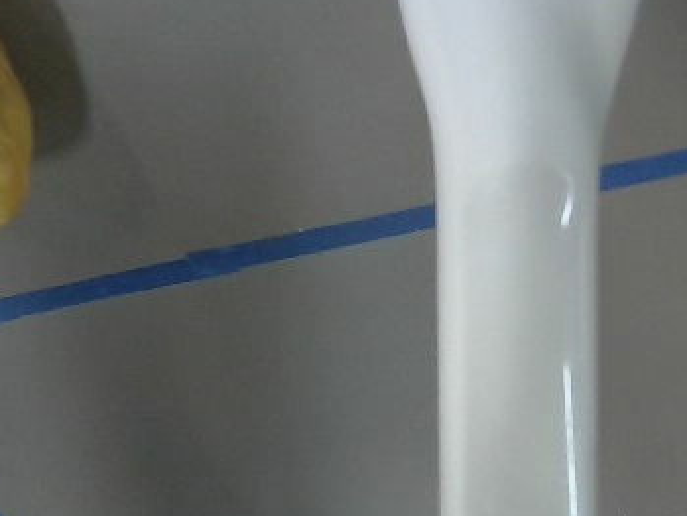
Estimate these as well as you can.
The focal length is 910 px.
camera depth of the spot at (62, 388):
369 millimetres
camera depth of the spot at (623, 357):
344 millimetres
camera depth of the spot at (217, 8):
278 millimetres
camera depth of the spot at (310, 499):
400 millimetres
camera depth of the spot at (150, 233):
325 millimetres
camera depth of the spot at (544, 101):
116 millimetres
